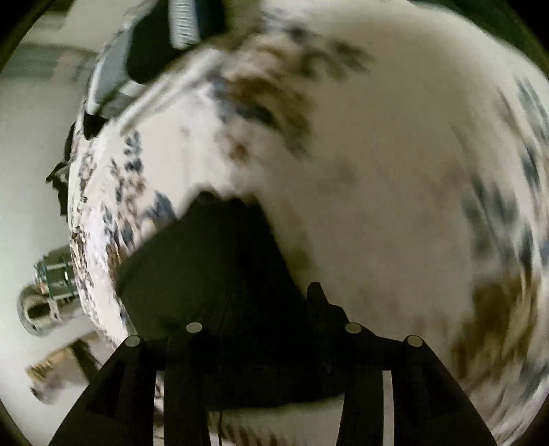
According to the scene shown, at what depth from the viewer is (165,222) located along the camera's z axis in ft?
0.88

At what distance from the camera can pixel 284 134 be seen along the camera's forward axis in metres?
0.19

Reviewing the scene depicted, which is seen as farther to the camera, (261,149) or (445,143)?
(261,149)

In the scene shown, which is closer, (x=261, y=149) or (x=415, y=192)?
(x=415, y=192)

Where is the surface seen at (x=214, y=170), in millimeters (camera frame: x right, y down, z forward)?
(-65, -69, 227)

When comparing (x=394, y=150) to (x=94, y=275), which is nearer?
(x=394, y=150)

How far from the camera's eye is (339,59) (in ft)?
0.49

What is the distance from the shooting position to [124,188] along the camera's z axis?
1.031 ft

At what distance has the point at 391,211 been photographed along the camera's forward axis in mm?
150

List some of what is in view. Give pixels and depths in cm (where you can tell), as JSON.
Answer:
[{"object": "shiny metal fitting", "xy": [47, 284]}, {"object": "printed cloth", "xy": [394, 154], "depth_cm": 14.3}, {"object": "dark garment", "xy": [205, 268]}]

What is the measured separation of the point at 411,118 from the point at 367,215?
3.76 inches

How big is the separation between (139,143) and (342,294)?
0.37 metres

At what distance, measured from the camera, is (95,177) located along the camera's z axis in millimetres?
382

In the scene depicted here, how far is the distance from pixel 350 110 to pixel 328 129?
0.03 metres

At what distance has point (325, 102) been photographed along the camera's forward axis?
16.4 centimetres

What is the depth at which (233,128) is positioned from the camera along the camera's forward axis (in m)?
0.21

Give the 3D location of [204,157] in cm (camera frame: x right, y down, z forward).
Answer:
(-8.1, -8.8, 23.2)

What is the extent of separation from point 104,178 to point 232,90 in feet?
1.21
